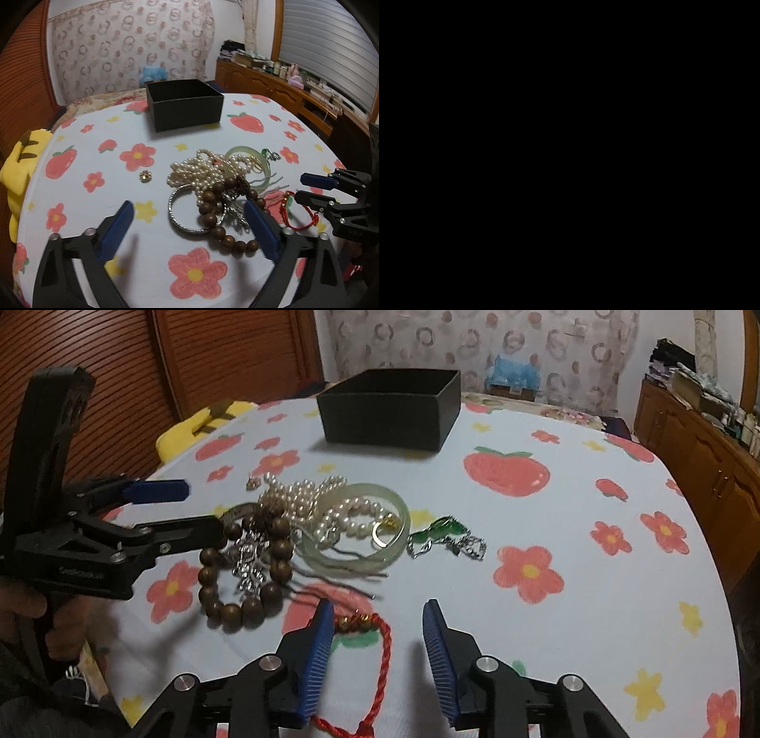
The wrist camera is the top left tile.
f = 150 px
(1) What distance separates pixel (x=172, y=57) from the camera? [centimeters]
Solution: 167.1
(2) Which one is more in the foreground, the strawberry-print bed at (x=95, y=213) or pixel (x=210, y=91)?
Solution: strawberry-print bed at (x=95, y=213)
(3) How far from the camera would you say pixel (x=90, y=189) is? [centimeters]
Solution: 15.9
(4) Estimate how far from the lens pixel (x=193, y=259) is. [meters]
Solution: 0.114
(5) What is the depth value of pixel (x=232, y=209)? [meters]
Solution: 0.143
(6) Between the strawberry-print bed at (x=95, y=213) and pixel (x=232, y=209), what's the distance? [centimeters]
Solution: 15.7
